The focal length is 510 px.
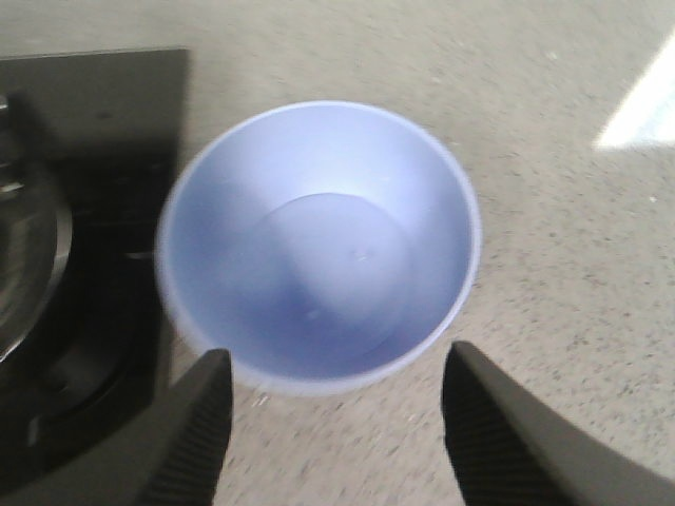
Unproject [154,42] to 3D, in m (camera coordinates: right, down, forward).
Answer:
(-0.142, -0.151, 0.395)

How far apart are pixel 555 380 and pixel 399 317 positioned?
0.09 m

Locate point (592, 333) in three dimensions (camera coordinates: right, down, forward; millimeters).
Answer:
(139, 51, 288)

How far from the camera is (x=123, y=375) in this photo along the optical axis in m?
0.28

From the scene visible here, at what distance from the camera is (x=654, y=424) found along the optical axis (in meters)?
0.27

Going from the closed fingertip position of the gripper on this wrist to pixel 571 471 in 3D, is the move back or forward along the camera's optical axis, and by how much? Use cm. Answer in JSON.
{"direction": "back", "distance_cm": 5.0}

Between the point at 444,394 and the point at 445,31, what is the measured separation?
0.34m

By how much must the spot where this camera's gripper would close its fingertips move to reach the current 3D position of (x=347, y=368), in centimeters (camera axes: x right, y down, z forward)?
(0.2, 2.8, 12.8)

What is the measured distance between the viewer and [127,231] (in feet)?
1.04

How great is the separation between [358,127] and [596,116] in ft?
0.60

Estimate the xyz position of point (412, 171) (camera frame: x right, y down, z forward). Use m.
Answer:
(0.039, -0.039, 0.281)

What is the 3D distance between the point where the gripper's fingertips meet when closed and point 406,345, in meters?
0.13

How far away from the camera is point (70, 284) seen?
11.90 inches

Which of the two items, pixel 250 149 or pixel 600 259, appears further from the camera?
pixel 600 259

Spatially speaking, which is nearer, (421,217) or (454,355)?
(454,355)

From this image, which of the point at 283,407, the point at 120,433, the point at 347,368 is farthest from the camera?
the point at 283,407

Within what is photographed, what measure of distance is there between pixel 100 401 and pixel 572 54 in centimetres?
38.3

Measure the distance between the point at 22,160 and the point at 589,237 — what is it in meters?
0.35

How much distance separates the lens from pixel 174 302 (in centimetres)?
22.6

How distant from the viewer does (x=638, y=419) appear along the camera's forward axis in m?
0.27

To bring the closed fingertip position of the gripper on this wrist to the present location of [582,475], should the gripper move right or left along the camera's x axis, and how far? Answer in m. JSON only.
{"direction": "right", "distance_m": 0.030}

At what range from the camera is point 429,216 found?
0.924ft

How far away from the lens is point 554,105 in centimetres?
35.9

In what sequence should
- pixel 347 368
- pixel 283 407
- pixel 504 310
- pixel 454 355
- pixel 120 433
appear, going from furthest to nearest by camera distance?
1. pixel 504 310
2. pixel 283 407
3. pixel 347 368
4. pixel 454 355
5. pixel 120 433

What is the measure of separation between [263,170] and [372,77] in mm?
134

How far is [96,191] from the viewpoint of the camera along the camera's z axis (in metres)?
0.33
